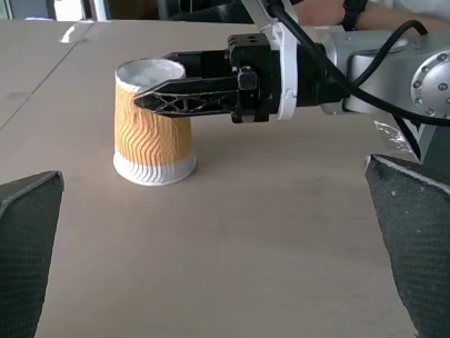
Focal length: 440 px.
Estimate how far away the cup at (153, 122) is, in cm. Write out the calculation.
Physical size ≈ 6.0 cm
Opposite edges: (115, 122), (189, 122)
Apparent size = 189 - 115 = 74 px
Distance = focal length * physical size / apparent size = 440 * 6.0 / 74 = 35.7 cm
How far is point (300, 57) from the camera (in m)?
0.289
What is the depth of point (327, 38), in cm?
30.6
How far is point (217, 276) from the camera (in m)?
0.292
